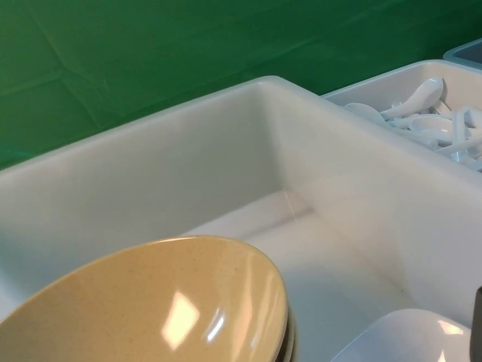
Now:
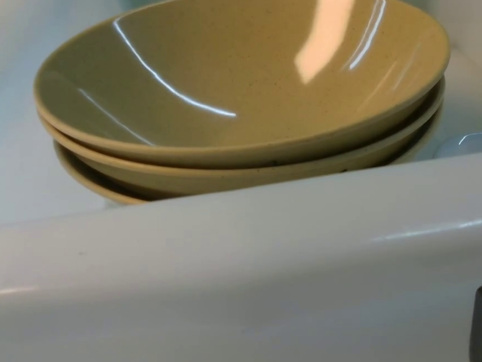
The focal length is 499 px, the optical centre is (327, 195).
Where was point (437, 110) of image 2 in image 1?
[291, 355]
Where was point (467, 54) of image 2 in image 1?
[324, 220]
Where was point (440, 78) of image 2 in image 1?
[287, 326]
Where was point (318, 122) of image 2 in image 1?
[204, 361]
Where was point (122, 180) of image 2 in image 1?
out of view
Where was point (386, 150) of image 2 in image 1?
out of view
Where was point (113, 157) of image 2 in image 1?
out of view
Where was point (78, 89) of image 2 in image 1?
out of view
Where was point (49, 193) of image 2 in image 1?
out of view
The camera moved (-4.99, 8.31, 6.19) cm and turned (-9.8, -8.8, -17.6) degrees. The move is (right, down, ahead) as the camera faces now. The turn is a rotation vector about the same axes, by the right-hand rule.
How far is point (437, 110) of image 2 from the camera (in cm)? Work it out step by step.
Match in image 1: (291, 355)
Lens distortion: small
With the camera's turn undone = (291, 355) rotated by (9.8, 8.8, 17.6) degrees = (335, 260)
Shift in y = 260 - 110 = 150 px
Pixels from centre = 260 - 195 = 65 px
Depth = (focal length * move down - pixels from centre * move ahead) / shift = (499 * 8.31 - 65 * 6.19) / 150 = (4146.69 - 402.35) / 150 = 3744.34 / 150 = 25.0 cm
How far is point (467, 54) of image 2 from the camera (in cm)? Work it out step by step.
Match in image 1: (324, 220)
Lens distortion: small
With the camera's turn undone = (324, 220) rotated by (9.8, 8.8, 17.6) degrees = (406, 145)
Shift in y = 145 - 54 = 91 px
Pixels from centre = 145 - 195 = -50 px
Depth = (focal length * move down - pixels from centre * move ahead) / shift = (499 * 8.31 - (-50) * 6.19) / 91 = (4146.69 - (-309.5)) / 91 = 4456.19 / 91 = 49.0 cm
